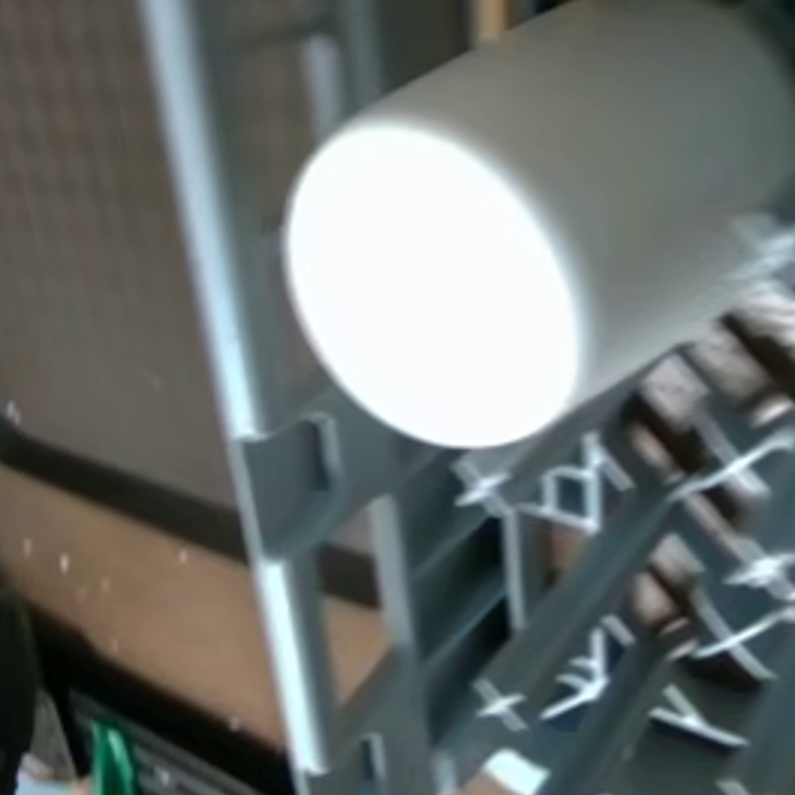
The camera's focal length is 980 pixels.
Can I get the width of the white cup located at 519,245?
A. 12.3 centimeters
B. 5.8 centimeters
B.
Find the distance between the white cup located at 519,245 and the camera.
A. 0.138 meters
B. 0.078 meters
A.
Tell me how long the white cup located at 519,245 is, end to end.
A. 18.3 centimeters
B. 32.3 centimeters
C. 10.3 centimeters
C.
